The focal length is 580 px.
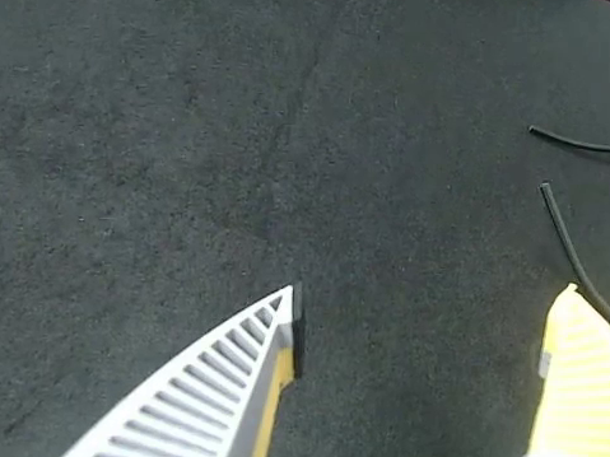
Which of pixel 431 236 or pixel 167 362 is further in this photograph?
pixel 431 236

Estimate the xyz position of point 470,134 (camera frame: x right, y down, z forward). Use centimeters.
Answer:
(9.1, -5.2, 31.4)

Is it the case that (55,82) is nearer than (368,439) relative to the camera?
No

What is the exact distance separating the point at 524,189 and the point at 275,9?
0.180 metres

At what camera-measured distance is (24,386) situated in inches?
8.76

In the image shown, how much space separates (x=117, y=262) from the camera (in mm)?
250

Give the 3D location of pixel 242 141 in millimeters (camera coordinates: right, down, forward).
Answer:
(-31, -44, 291)

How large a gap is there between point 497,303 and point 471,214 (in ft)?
0.157

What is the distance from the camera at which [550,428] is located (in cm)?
9.0

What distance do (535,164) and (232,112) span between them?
16.5cm

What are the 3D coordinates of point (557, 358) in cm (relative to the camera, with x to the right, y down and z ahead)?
(4.6, 2.3, 10.4)

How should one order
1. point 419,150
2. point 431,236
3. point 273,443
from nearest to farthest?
point 273,443, point 431,236, point 419,150

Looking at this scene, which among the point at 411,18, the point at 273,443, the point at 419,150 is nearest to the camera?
the point at 273,443

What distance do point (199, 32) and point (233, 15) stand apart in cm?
2.5

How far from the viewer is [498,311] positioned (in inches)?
10.21

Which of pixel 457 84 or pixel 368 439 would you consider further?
pixel 457 84

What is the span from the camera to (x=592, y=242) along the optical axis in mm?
286

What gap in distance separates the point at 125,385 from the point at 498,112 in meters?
0.239

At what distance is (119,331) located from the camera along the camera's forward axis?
0.774 ft

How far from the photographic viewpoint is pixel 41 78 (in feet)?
0.974

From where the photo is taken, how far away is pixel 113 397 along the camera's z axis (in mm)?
223

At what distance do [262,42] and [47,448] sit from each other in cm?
22.9

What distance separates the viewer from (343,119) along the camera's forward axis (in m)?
0.307
